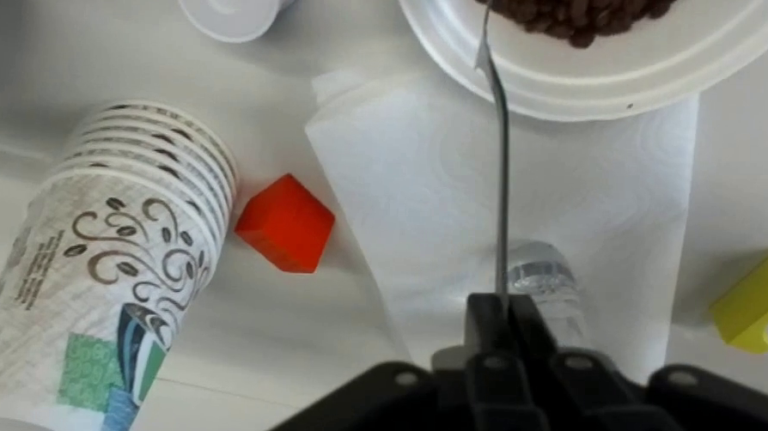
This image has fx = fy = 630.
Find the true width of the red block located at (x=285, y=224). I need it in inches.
Close to 1.9 in.

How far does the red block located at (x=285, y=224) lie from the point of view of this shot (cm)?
Roughly 33.8 cm from the viewpoint.

